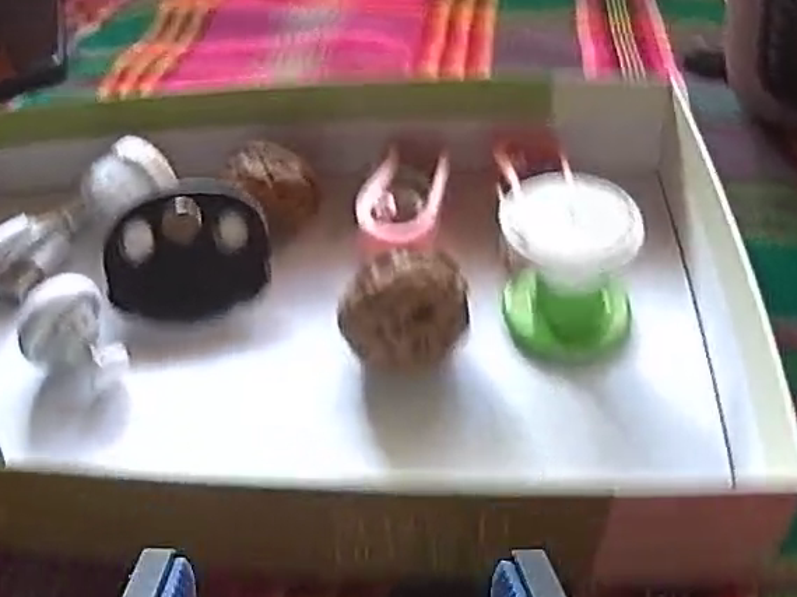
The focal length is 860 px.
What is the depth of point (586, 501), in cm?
14.4
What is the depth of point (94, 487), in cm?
15.8
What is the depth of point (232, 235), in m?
0.229
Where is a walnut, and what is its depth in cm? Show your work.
Location: (407, 311)
Endpoints: (339, 309), (469, 309)
Apparent span = 469 - 339 = 130 px
True span: about 3.0 cm
Distance from the camera = focal length * true span / apparent span = 860 * 3.0 / 130 = 19.8 cm
